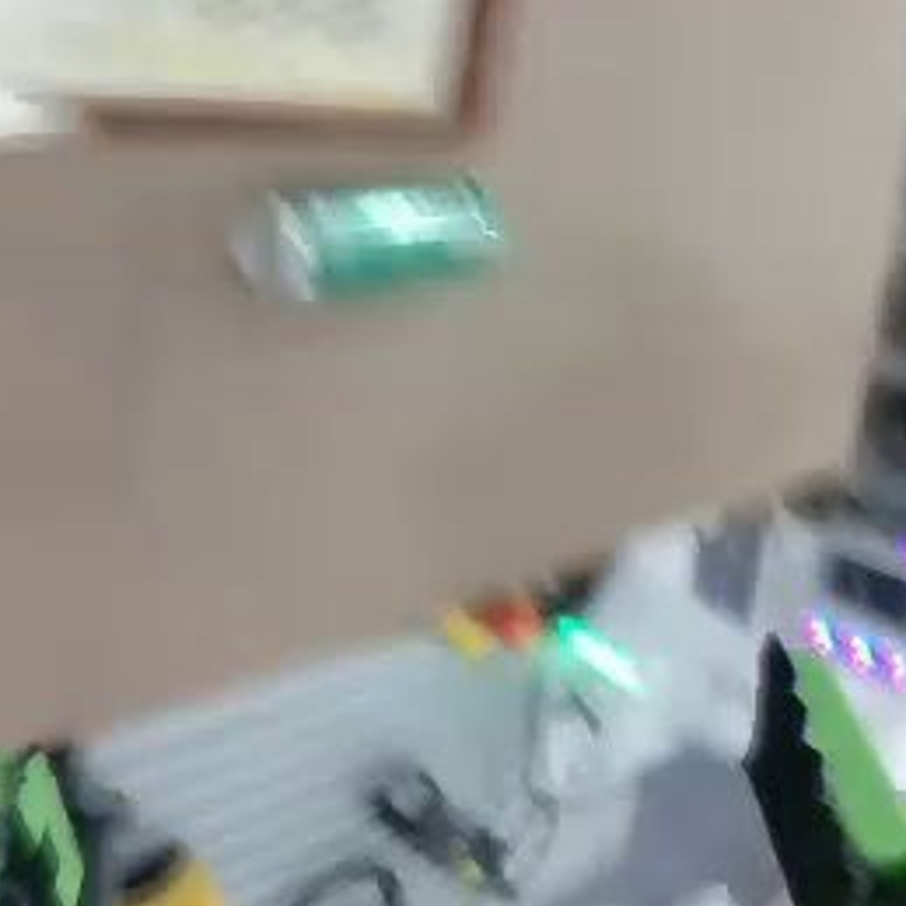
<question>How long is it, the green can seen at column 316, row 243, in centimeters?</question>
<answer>13.8 centimeters</answer>
